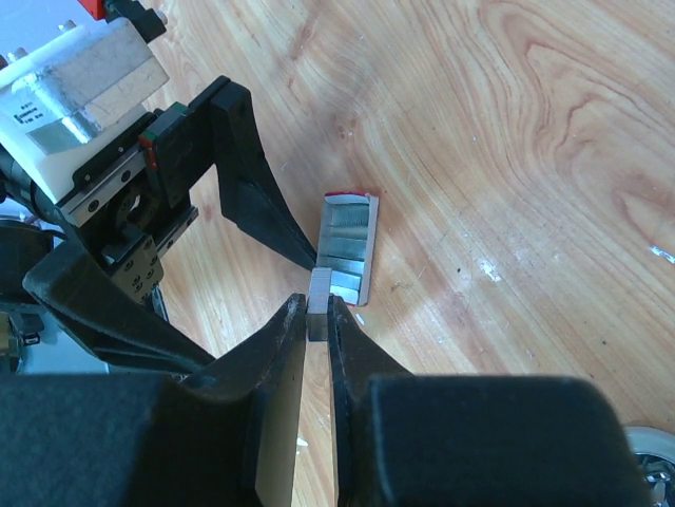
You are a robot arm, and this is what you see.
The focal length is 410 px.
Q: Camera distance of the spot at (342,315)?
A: 0.121 metres or so.
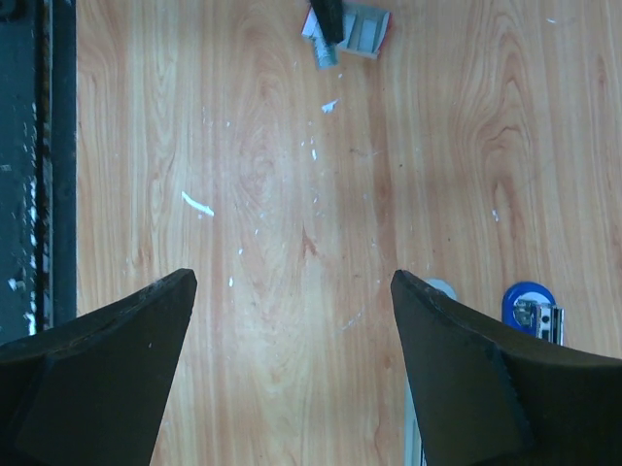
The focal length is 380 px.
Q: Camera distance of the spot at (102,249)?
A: 0.324 metres or so.
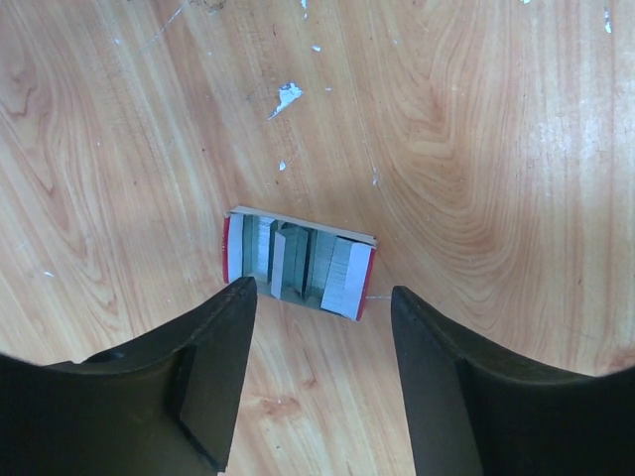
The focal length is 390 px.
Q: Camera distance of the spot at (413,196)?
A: 0.154 metres or so.
